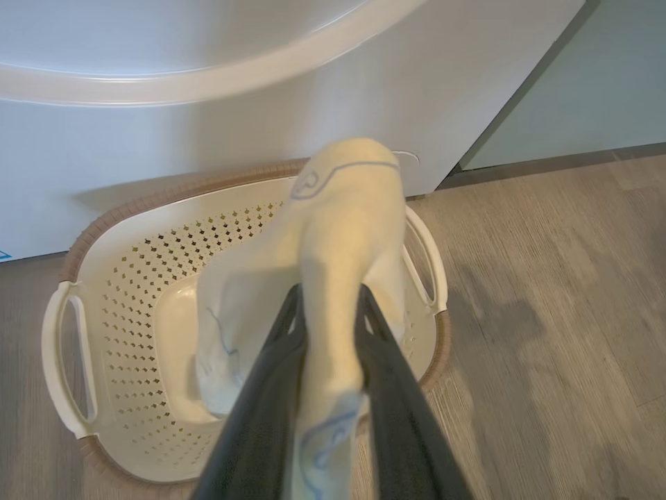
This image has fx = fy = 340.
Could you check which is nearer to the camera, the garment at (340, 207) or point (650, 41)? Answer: The garment at (340, 207) is nearer the lens.
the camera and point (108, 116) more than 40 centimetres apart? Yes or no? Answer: no
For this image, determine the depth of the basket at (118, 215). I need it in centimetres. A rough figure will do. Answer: The camera is 29 centimetres from the basket at (118, 215).
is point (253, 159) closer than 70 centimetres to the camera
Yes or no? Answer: yes
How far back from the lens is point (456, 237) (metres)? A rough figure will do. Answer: I'd say 0.50 metres.
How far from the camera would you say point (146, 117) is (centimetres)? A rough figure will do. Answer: It's roughly 24 centimetres from the lens.
